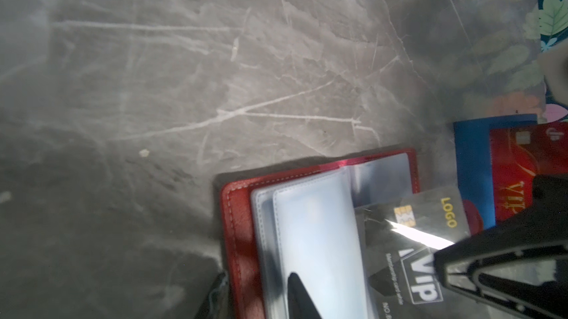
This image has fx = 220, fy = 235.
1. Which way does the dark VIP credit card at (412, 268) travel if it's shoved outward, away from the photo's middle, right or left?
Right
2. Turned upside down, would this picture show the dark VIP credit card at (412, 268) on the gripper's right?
No
